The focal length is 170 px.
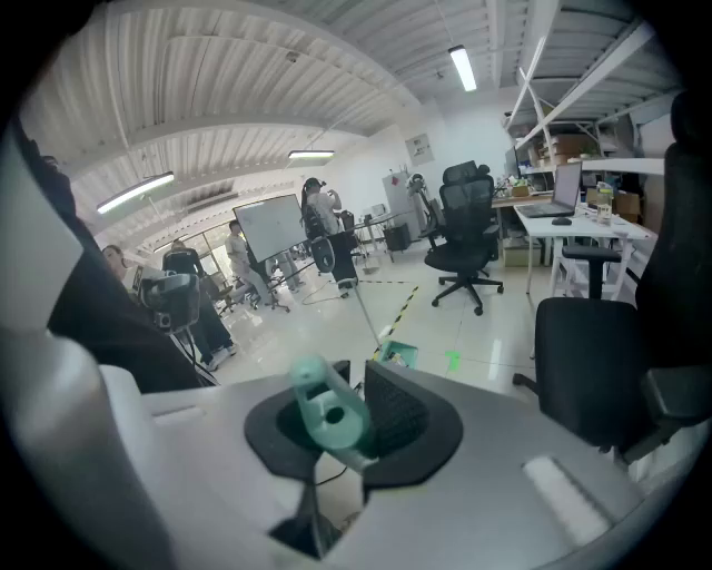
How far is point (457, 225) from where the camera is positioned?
1.43 m

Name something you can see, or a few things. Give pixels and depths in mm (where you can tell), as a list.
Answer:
- green dustpan (399, 354): 1140 mm
- green broom handle (328, 414)

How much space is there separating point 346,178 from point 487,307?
4.79 m

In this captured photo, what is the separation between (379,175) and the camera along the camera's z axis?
3.80 metres

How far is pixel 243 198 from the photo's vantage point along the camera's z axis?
4571 mm

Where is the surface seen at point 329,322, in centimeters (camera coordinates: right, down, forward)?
(-32.2, 44.8, 186.8)

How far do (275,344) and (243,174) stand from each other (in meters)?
3.87

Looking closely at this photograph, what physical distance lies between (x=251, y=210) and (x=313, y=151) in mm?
2083

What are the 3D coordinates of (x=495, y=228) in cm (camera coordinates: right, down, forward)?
(97.1, -38.3, 96.1)

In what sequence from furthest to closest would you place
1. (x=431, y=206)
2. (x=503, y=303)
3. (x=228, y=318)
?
(x=228, y=318) > (x=431, y=206) > (x=503, y=303)

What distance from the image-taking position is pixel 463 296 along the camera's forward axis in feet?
4.79

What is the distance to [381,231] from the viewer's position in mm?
4532

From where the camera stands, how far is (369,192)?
419.0 cm

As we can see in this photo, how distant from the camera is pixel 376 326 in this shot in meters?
1.54

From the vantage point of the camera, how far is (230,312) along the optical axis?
3584mm

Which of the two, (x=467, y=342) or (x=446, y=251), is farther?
(x=446, y=251)

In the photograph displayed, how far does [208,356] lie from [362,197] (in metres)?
4.79

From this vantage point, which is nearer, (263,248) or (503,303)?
(503,303)
